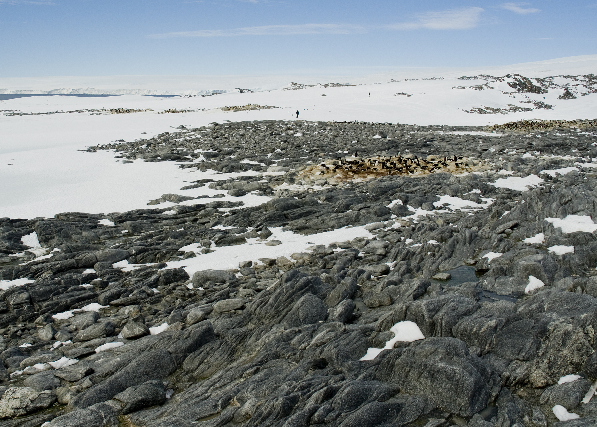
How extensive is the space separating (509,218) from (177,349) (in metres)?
11.3

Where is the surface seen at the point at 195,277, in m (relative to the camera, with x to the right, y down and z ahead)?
(-2.79, 1.74, 12.12)

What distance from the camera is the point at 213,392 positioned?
724cm

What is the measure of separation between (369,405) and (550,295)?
452cm

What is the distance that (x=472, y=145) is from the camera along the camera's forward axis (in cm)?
3239

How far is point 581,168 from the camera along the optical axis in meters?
23.8

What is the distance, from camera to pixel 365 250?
13.8 metres

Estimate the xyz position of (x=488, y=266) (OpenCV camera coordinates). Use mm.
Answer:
(5117, 1428, 11944)

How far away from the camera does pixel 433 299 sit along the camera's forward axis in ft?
27.7

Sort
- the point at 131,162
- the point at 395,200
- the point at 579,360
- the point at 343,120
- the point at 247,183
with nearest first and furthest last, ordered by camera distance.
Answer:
the point at 579,360
the point at 395,200
the point at 247,183
the point at 131,162
the point at 343,120

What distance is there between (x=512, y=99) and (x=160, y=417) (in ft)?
233

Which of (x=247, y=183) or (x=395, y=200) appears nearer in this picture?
(x=395, y=200)

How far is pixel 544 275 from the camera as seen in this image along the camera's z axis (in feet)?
33.8

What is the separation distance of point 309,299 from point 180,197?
11.8 meters

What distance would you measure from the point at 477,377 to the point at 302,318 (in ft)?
12.2

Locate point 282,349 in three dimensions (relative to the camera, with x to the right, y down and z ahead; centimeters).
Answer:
(-30, 249, 816)

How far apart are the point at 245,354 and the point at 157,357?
1.62 metres

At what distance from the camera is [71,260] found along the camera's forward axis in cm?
1304

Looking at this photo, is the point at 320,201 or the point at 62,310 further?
the point at 320,201

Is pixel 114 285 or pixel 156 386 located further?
pixel 114 285

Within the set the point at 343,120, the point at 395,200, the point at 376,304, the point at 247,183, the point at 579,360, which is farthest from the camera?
the point at 343,120

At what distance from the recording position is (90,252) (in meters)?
13.6

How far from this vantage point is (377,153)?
99.0 feet
